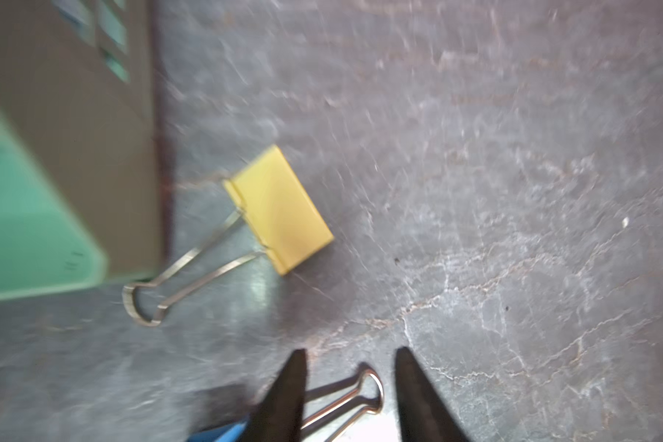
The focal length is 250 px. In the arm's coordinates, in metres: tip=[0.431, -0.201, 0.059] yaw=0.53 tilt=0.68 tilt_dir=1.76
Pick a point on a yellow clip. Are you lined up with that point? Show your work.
Yellow clip: at (266, 190)
Going straight down, the gripper lands at: (330, 329)
Error right in the image: about -0.036 m
Error up in the image: about 0.067 m
Image right, in the arm's axes = (cos(yaw), sin(yaw)) = (cos(0.53), sin(0.53)) = (0.863, 0.506)
Image up, in the arm's axes = (-sin(yaw), cos(yaw)) = (-0.506, 0.863)
Move = error right * image right + error up * image up = -0.036 * (0.863, 0.506) + 0.067 * (-0.506, 0.863) = (-0.065, 0.040) m
Target = tip + move = (0.431, -0.201) + (-0.065, 0.040) = (0.366, -0.161) m
Length of the move = sqrt((-0.065)^2 + 0.040^2) = 0.076 m
Lined up (within 0.02 m)? 0.076 >= 0.02, so no
